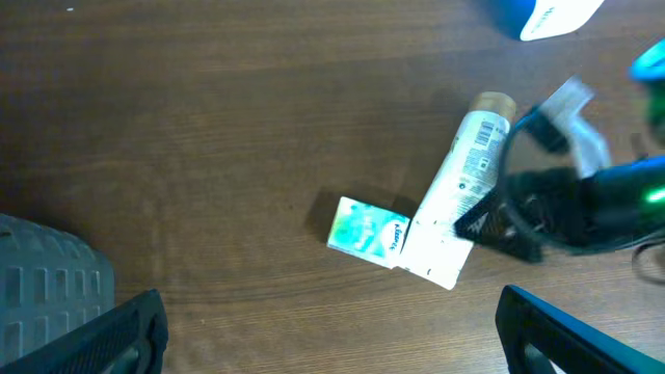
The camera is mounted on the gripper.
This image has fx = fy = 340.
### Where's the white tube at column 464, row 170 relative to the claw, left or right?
The answer is right.

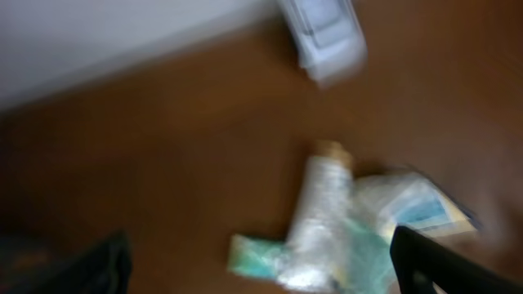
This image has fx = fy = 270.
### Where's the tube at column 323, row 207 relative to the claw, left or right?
The answer is right.

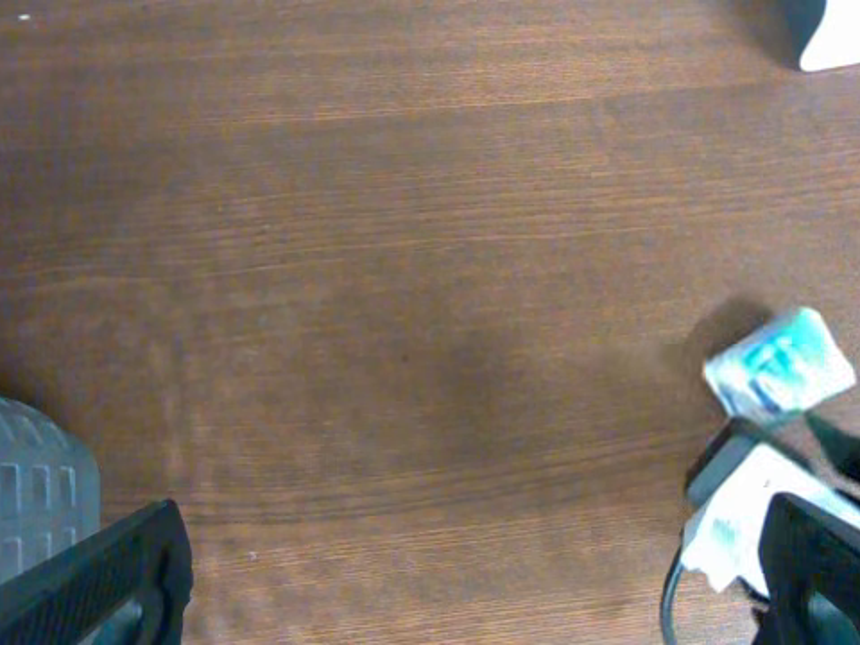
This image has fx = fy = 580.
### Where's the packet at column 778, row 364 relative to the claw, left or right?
The answer is right.

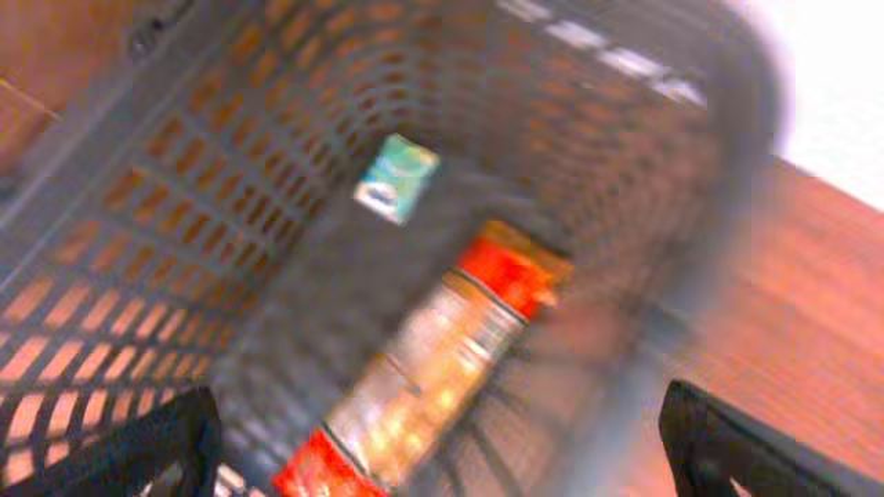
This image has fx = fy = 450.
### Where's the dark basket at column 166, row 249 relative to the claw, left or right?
The answer is left.

